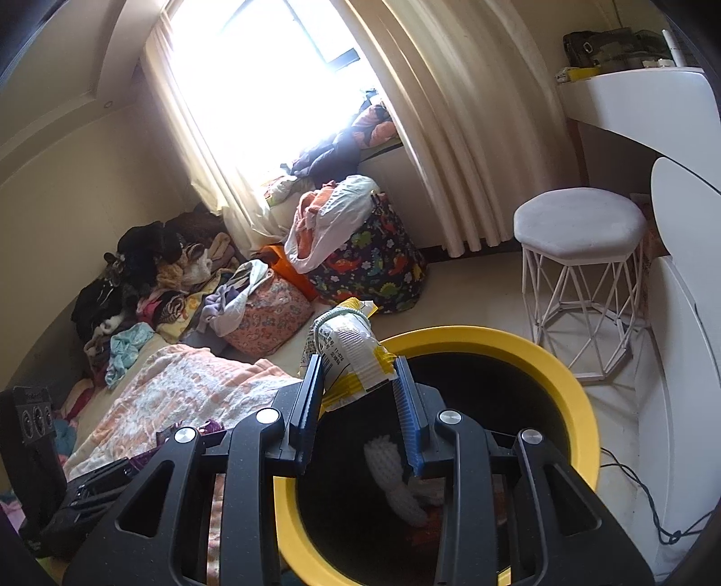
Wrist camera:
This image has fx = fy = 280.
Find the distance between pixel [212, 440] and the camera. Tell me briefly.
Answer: Roughly 2.8 in from the viewpoint.
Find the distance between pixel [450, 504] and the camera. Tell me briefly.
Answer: Roughly 2.0 in from the viewpoint.
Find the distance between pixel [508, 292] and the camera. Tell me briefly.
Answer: Roughly 40.0 in from the viewpoint.
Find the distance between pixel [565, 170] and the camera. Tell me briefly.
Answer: Roughly 30.2 in from the viewpoint.
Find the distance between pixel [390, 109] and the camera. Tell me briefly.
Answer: Roughly 35.6 in from the viewpoint.
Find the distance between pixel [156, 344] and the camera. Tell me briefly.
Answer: Roughly 44.5 in from the viewpoint.
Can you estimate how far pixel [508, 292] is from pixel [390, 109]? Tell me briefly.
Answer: Around 34.4 in.
